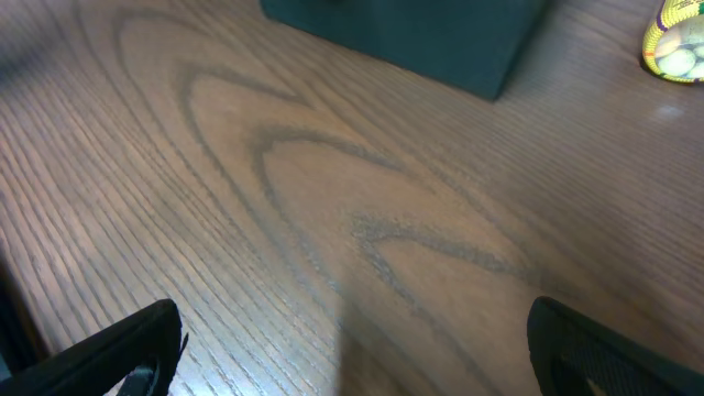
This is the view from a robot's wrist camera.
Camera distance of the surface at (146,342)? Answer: 8.0 centimetres
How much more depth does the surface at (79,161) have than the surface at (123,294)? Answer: 4.6 centimetres
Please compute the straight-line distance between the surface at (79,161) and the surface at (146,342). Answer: 21.5 centimetres
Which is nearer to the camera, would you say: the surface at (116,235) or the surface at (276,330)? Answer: The surface at (276,330)
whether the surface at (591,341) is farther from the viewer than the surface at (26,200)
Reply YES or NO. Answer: NO
